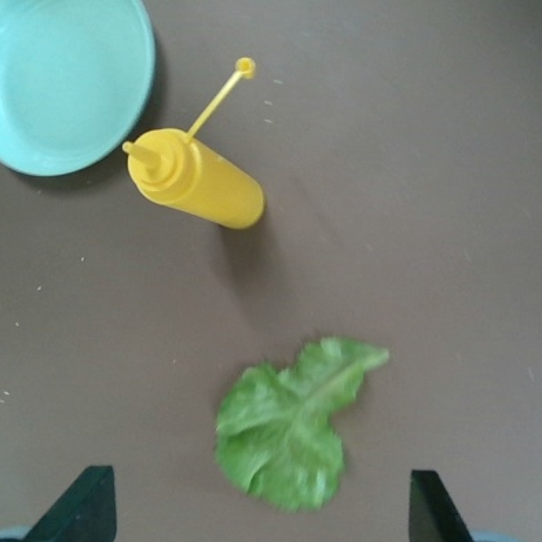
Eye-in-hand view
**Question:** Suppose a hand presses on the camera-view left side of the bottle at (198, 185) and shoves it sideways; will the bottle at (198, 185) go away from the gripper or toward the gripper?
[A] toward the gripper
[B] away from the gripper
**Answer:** A

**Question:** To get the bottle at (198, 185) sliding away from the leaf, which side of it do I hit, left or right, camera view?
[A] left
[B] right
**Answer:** B

